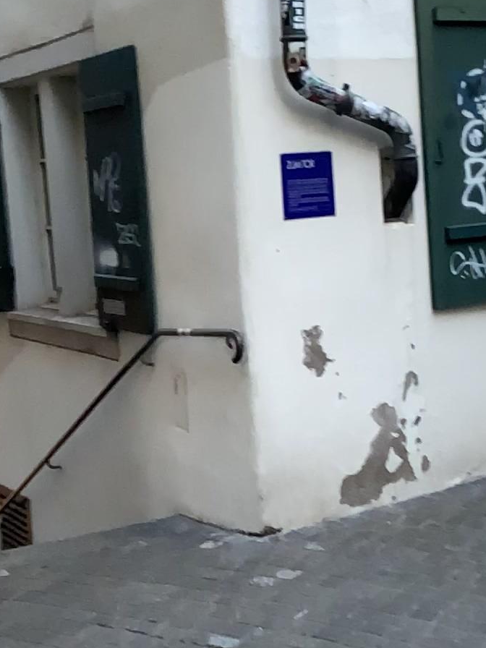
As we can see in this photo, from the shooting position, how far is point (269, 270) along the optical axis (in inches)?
189

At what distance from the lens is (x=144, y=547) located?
4.83 metres

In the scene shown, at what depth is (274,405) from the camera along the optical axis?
4.85 metres

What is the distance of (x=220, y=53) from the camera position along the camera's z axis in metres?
4.75

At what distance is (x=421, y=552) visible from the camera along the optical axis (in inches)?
177

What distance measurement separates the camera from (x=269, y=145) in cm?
478

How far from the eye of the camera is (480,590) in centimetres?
406
